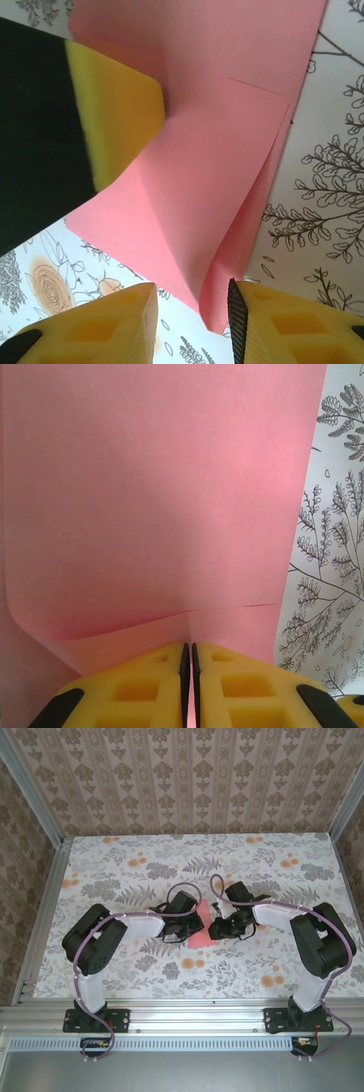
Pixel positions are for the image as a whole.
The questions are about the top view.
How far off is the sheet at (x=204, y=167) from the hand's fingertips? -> 41 millimetres.
